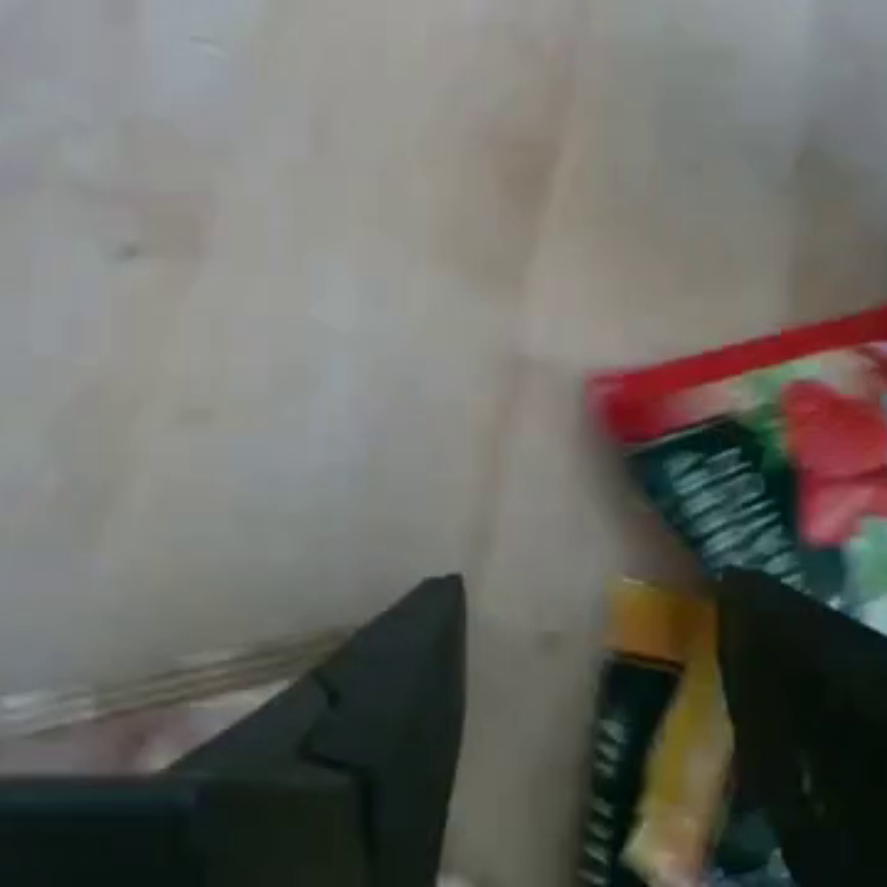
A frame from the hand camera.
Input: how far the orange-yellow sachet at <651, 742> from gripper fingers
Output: 2.4 cm
